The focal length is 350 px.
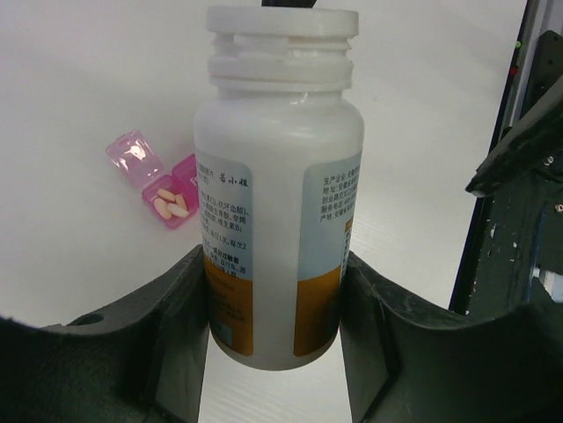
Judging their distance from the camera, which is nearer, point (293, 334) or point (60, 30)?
point (293, 334)

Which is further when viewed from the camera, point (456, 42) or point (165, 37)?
point (456, 42)

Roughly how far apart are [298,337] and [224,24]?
90 millimetres

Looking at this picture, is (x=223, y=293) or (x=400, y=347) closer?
(x=400, y=347)

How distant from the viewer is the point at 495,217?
0.36 metres

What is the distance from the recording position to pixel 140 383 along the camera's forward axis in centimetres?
6.8

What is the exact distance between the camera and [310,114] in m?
0.08

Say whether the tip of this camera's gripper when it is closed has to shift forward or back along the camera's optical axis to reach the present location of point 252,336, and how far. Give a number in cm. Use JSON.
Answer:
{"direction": "back", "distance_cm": 4.1}

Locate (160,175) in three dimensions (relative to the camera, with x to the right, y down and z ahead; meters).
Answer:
(-0.096, -0.030, 0.272)

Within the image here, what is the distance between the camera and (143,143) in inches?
10.13

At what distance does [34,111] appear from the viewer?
0.28 meters

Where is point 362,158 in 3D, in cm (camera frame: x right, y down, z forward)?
(7.9, -5.4, 34.0)

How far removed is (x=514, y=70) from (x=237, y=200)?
47.6 centimetres

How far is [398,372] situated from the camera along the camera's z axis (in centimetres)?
6.9

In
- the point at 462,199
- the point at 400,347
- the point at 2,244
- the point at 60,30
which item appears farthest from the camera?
the point at 462,199

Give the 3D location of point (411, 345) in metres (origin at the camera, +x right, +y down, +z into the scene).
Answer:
(0.024, 0.024, 0.063)

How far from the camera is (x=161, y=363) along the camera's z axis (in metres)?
0.08

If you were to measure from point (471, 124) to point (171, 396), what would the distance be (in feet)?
1.33

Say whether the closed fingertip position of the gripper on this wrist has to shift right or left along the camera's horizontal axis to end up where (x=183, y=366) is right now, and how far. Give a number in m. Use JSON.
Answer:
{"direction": "left", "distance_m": 0.025}

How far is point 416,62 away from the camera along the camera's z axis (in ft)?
1.26

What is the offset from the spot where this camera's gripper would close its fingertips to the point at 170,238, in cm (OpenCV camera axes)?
(-8.8, 0.2, 13.2)

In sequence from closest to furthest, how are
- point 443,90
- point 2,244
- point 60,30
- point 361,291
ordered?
point 361,291
point 2,244
point 60,30
point 443,90

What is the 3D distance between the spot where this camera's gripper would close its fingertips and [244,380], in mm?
167

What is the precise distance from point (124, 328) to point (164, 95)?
286 millimetres

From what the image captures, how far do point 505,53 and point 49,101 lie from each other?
1.636 ft

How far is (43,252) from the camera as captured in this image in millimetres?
259

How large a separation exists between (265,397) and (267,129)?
25.1cm
